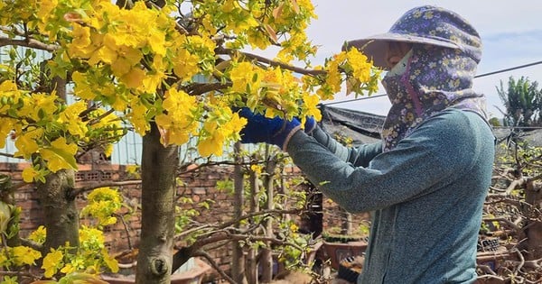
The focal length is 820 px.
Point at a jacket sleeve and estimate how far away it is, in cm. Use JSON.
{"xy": [388, 167], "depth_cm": 175.9}
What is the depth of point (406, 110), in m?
1.91
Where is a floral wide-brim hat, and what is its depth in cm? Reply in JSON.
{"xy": [423, 34], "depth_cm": 188.4}
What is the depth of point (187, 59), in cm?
140.6
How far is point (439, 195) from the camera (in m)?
1.79
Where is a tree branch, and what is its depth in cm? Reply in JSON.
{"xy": [272, 62], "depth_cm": 180.9}
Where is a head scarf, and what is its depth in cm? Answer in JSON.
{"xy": [426, 68], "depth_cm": 187.4}
